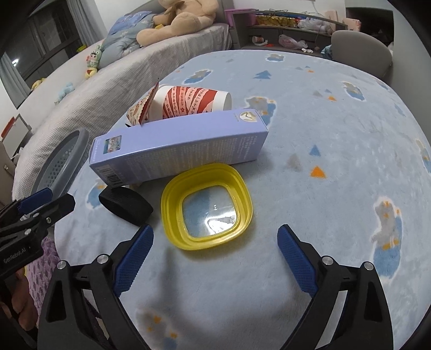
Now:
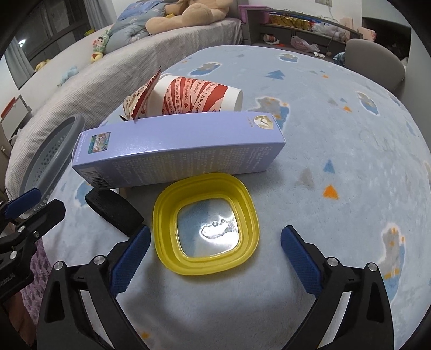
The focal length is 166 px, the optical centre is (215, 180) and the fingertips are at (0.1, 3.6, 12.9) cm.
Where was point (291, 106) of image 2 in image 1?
[278, 102]
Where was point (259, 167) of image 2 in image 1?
[249, 156]
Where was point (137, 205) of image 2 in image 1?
[146, 197]
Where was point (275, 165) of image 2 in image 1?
[264, 154]
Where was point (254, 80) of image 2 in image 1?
[243, 83]
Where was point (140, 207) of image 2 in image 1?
[149, 199]
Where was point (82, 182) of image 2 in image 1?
[93, 186]
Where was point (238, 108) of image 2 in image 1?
[228, 108]
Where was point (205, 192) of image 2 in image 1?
[205, 182]
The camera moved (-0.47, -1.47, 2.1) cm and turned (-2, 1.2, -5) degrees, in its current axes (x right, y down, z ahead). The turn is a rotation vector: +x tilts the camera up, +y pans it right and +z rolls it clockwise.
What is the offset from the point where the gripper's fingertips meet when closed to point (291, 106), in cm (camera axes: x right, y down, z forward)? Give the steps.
Same point in image 1: (278, 102)
Lens distortion: too large to triangulate
Estimated depth ≈ 19.1 cm
Right of the camera ≈ 10.2 cm
Down from the camera ≈ -10.0 cm
Offset = (right, down, depth) - fingertips = (10.2, -10.0, 19.1) - (0.1, 3.6, 12.9) = (10.1, -13.6, 6.2) cm
Between the fingers? no
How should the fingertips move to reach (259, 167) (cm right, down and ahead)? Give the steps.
Same point in image 1: (249, 156)
Lens distortion: small
Without the rotation = (249, 156) rotated by (2, -1.2, 5) degrees = (248, 153)
Shift in y = 153 - 167 = -14 px
Pixels from centre = 153 - 180 = -27 px
Depth = (focal length × move down - pixels from centre × move ahead) / shift = (166 × (-1.47) - (-27) × 2.1) / (-14) = (-244.02 - (-56.7)) / (-14) = -187.32 / (-14) = 13.4 cm
Right of the camera = (x - centre x) × depth / focal length = (259 - 215) × 13.4 / 166 = 3.6 cm
Down from the camera = (y - centre y) × depth / focal length = (167 - 180) × 13.4 / 166 = -1.0 cm
Offset = (right, down, depth) - fingertips = (3.6, -1.0, 13.4) - (0.1, 3.6, 12.9) = (3.5, -4.6, 0.5) cm
Between the fingers? no
